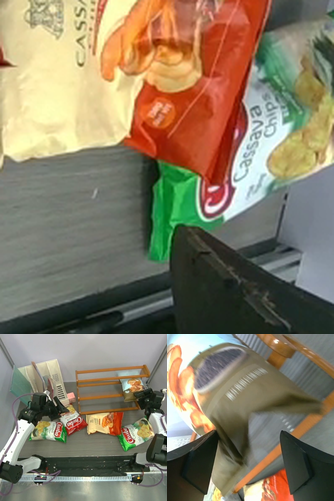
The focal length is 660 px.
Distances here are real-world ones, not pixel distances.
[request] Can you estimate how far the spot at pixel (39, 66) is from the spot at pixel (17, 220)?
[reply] 0.153 meters
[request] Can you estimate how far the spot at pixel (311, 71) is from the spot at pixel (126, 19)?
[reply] 0.278 meters
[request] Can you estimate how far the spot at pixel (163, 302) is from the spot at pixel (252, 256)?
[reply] 0.199 meters
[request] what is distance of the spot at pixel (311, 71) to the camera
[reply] 0.667 meters
